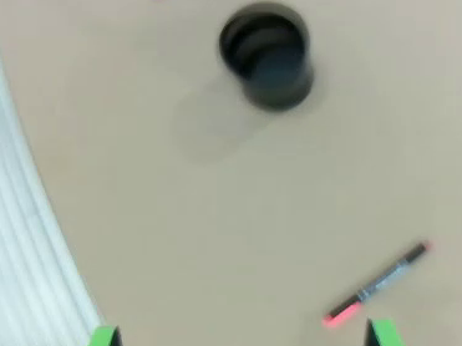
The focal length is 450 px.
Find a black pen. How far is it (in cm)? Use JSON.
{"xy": [399, 269], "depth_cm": 43.8}
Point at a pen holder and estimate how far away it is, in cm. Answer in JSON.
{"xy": [265, 36], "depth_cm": 45.4}
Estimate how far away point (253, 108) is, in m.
0.485
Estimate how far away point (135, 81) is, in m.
0.516
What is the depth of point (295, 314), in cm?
46.5
